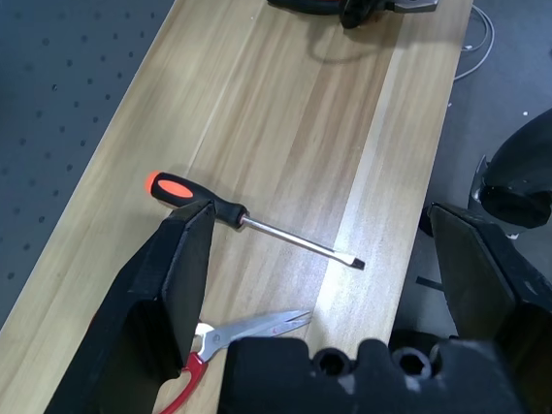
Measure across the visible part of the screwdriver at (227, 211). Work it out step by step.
True span ≈ 17.9 cm
Opposite edges: (147, 180), (364, 266)
Apparent span = √((364 − 147)² + (266 − 180)²) = 233 px
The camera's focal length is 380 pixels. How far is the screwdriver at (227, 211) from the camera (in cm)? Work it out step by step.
Depth = focal length × true span ÷ apparent span = 380 × 17.9 ÷ 233 = 29.2 cm
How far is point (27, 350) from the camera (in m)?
0.29
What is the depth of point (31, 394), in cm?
28.2
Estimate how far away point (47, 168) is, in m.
0.31
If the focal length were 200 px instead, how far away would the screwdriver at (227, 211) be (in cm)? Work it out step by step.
Depth = focal length × true span ÷ apparent span = 200 × 17.9 ÷ 233 = 15.4 cm
